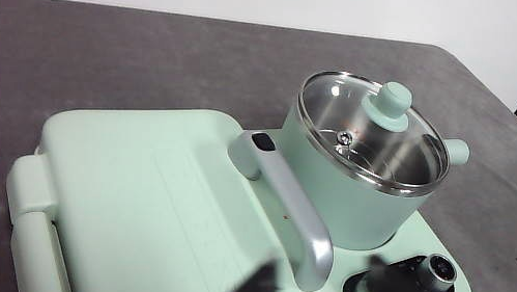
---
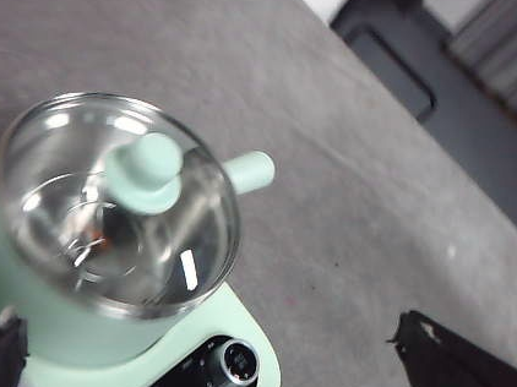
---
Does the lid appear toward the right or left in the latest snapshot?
left
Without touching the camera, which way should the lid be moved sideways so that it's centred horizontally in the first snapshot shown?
left
